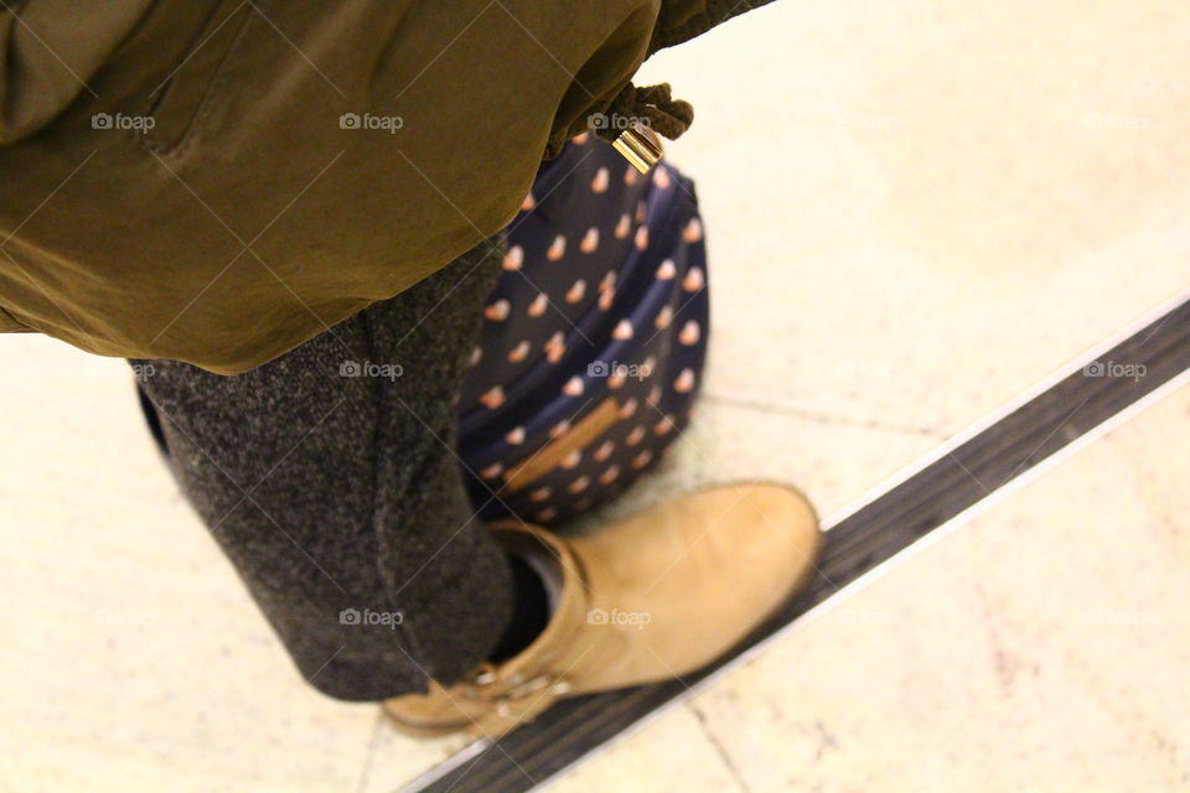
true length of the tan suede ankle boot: 29cm
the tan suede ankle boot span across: 10cm
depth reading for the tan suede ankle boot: 101cm
